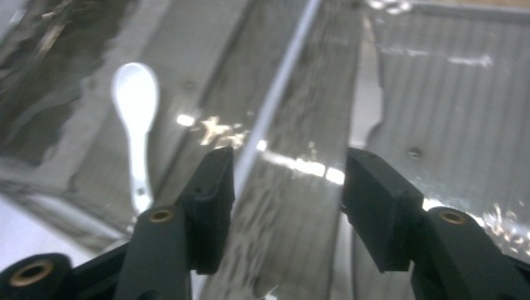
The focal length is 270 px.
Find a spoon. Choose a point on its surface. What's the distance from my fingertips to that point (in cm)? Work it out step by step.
Where the fingertips would meet: at (286, 166), depth ≈ 11.2 cm
Spoon: at (135, 84), depth ≈ 24.0 cm
Forward = object depth - fingertip depth = 24.0 - 11.2 = 12.8 cm
Right of the fingertips ≈ -12.3 cm
Down from the fingertips ≈ -6.5 cm
Straight-line distance = √(forward² + right² + down²) = √(12.8² + (-12.3)² + (-6.5)²) = 18.9 cm
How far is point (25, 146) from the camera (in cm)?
24.5
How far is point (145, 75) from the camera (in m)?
0.239
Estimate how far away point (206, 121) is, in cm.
15.8
